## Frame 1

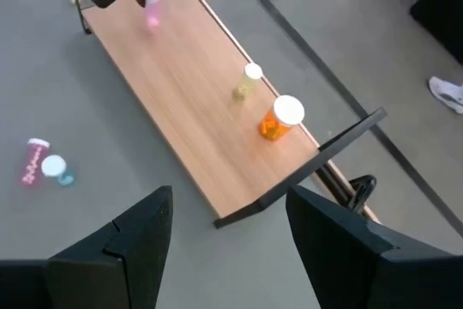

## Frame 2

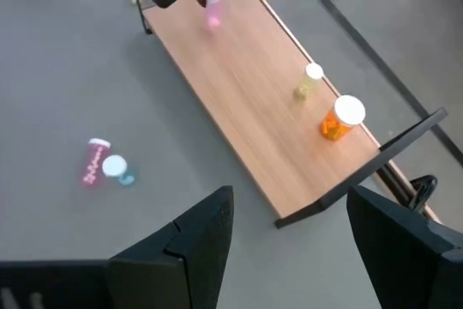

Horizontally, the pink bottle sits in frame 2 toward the left.
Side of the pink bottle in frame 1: left.
